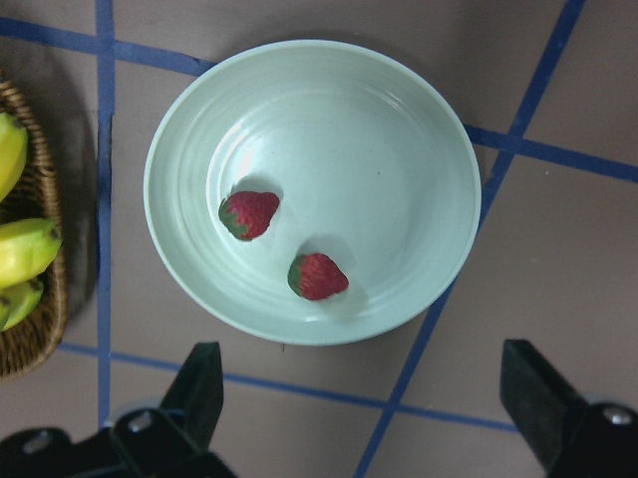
The real-world width of the pale mint-green plate is close to 19.2cm.
The pale mint-green plate appears at a camera distance of 26.9cm.
